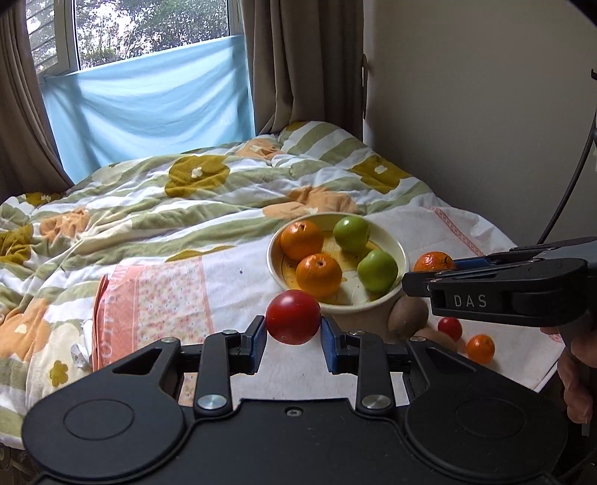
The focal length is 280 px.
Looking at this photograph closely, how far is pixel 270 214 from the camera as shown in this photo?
31.37 inches

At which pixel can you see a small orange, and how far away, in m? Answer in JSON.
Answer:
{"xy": [480, 348], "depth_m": 0.267}

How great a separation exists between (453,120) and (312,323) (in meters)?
1.118

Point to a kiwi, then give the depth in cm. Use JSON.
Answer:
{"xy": [408, 317], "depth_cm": 29.9}

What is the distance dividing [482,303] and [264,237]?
0.677 meters

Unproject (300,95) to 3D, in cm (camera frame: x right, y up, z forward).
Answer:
(2.8, 77.0, 115.2)

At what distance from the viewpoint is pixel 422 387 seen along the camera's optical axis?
71 millimetres

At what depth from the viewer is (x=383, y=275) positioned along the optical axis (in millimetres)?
337

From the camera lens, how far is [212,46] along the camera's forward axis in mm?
1095

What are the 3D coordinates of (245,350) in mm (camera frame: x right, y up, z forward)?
(-19, -36, 105)

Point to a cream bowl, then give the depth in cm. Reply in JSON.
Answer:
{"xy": [401, 254], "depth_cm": 38.3}

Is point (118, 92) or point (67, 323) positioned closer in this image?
point (67, 323)

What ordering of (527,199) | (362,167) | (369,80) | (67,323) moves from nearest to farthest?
(67,323), (527,199), (362,167), (369,80)

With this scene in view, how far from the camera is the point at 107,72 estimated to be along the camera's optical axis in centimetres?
95.4

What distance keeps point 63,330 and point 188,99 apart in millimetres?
1277

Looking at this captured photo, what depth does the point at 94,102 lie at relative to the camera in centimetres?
102.1

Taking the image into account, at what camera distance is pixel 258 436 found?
0.167 ft

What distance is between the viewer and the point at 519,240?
0.741 metres

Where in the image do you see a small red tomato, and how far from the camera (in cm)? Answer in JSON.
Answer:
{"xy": [450, 327], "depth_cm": 29.9}

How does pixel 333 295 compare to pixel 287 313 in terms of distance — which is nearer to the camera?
pixel 287 313

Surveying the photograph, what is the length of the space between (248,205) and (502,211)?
35.43 inches
